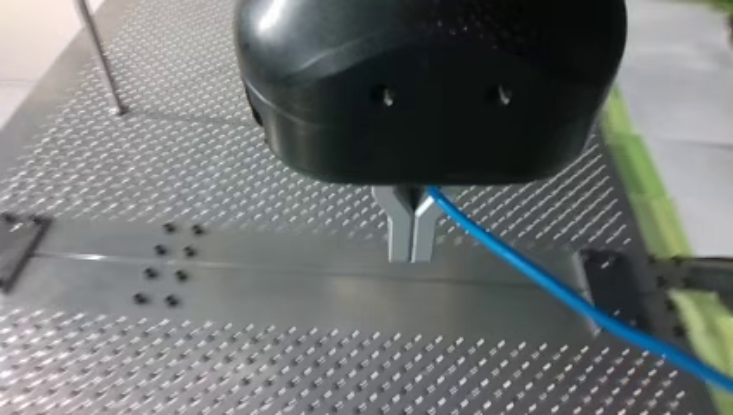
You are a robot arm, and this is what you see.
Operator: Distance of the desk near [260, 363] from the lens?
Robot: roughly 47.3 cm
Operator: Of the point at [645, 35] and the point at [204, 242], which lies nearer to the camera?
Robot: the point at [204, 242]
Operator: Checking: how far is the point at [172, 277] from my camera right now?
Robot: roughly 52.8 cm
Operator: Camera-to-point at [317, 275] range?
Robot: roughly 54.0 cm
